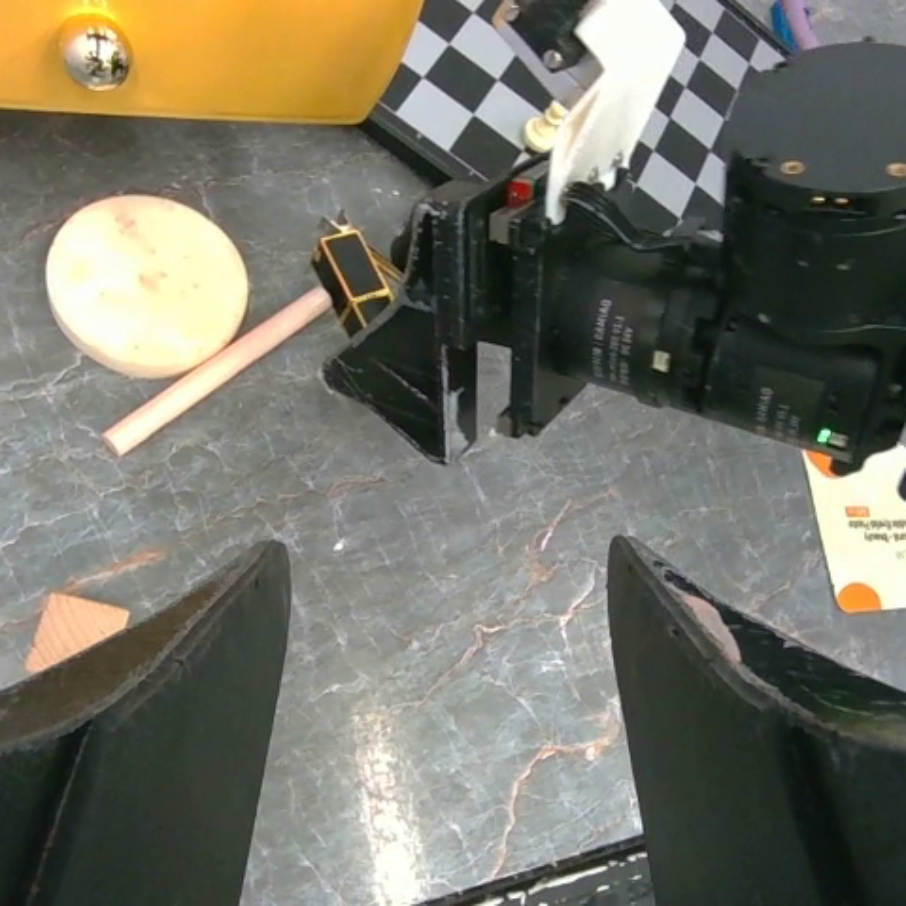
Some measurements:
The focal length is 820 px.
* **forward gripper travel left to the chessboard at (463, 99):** 38.2 centimetres.
